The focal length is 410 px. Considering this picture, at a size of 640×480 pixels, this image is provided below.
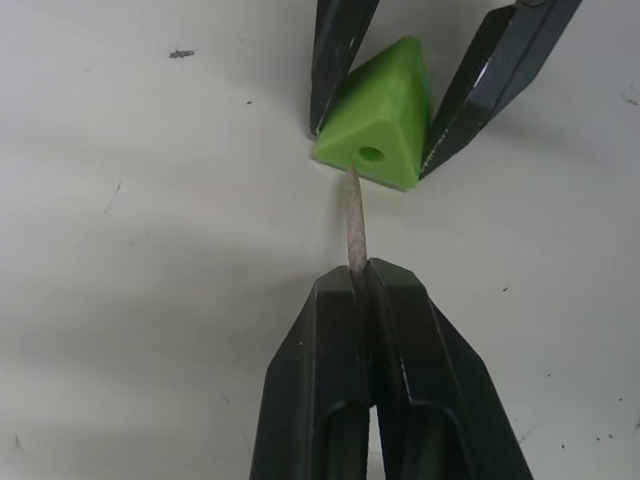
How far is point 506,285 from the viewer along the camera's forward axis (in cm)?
12.4

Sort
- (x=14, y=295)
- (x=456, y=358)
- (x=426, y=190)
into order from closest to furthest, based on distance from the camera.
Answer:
(x=456, y=358), (x=14, y=295), (x=426, y=190)

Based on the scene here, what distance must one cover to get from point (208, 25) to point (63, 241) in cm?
7.9

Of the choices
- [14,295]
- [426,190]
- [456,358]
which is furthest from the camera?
[426,190]

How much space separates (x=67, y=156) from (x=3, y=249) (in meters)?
0.030

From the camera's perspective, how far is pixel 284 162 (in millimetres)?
122

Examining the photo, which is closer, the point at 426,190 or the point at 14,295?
the point at 14,295

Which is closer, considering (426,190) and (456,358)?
(456,358)

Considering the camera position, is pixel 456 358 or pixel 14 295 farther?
pixel 14 295

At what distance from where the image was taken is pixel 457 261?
12.4cm

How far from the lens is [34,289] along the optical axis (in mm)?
105

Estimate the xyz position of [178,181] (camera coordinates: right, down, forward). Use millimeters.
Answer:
(-40, -17, 116)

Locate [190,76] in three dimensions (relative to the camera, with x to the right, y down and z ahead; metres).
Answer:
(-0.039, -0.050, 0.124)

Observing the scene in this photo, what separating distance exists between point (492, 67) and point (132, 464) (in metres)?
0.132

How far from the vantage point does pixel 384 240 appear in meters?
0.122

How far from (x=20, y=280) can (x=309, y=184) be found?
8.1cm

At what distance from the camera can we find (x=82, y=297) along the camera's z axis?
0.348 ft

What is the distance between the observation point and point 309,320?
74mm

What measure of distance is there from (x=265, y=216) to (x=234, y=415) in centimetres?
5.4

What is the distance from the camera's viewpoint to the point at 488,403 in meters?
0.060

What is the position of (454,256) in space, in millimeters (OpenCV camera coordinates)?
(41, 5, 124)

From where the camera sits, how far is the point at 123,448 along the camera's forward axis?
0.100 m

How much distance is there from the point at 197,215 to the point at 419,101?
0.226ft
